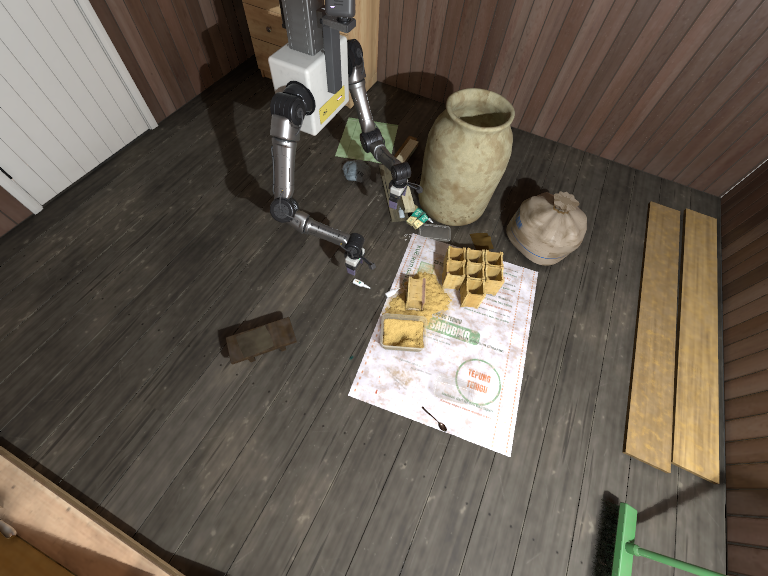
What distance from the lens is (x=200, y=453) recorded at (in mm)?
1374

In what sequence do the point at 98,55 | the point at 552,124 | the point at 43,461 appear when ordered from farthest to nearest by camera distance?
the point at 552,124 > the point at 98,55 > the point at 43,461

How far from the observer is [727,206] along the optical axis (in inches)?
85.77

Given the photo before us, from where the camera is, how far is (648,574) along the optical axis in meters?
1.261

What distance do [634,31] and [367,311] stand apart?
80.91 inches

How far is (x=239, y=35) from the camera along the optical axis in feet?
8.625

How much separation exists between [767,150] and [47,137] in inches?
155.88

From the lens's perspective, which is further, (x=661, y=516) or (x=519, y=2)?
(x=519, y=2)

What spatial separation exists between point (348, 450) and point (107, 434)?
962 mm

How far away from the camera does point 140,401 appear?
1458 millimetres

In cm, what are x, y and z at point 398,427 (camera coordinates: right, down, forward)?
(6.1, 58.6, 146.4)

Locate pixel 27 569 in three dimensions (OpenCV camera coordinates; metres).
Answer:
(-1.003, 0.792, 0.980)

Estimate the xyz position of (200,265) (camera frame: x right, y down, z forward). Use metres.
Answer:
(-0.951, -0.117, 1.805)

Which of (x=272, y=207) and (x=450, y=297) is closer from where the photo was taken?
(x=272, y=207)

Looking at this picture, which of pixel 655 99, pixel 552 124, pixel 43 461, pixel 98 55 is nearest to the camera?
pixel 43 461

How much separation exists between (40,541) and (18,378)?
796mm

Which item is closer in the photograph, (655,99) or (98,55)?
(98,55)

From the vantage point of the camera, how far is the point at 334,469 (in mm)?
1372

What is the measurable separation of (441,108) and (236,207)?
1.665 metres

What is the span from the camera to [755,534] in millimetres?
1242

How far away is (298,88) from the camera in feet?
4.250

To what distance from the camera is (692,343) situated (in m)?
1.716

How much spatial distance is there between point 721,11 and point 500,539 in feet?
8.437
